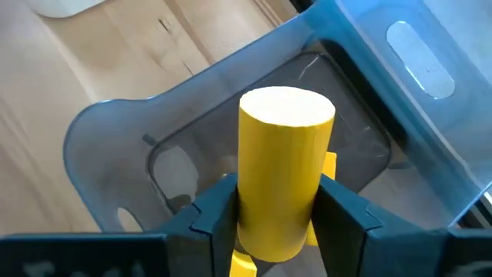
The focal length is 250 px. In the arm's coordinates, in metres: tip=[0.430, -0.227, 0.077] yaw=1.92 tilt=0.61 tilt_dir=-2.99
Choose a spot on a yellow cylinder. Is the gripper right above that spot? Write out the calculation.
Yellow cylinder: pixel (284, 173)
Going straight down, the gripper lands at: (274, 181)
Error right in the image ≈ -0.005 m (measured in the arm's xy plane; from this camera angle, the point appears right of the landing spot)
Error up in the image ≈ 0.000 m
Image right, in the arm's axes = (cos(yaw), sin(yaw)) = (cos(1.92), sin(1.92)) = (-0.342, 0.940)
Image up, in the arm's axes = (-sin(yaw), cos(yaw)) = (-0.940, -0.342)
Move = error right × image right + error up × image up = -0.005 × (-0.342, 0.940) + 0.000 × (-0.940, -0.342) = (0.002, -0.005) m
New position = tip + move = (0.430, -0.227) + (0.002, -0.005) = (0.432, -0.232) m
Distance to move = √(0.002² + (-0.005)²) = 0.005 m
Lined up (within 0.02 m)? 0.005 < 0.02, so yes
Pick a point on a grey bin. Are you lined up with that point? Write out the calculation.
Grey bin: pixel (115, 138)
Going straight down, the gripper lands at: (274, 181)
Error right in the image ≈ -0.077 m
Error up in the image ≈ 0.022 m
Image right, in the arm's axes = (cos(yaw), sin(yaw)) = (cos(1.92), sin(1.92)) = (-0.342, 0.940)
Image up, in the arm's axes = (-sin(yaw), cos(yaw)) = (-0.940, -0.342)
Move = error right × image right + error up × image up = -0.077 × (-0.342, 0.940) + 0.022 × (-0.940, -0.342) = (0.006, -0.080) m
New position = tip + move = (0.430, -0.227) + (0.006, -0.080) = (0.436, -0.307) m
Distance to move = √(0.006² + (-0.080)²) = 0.080 m
Lined up (within 0.02 m)? 0.080 ≥ 0.02, so no
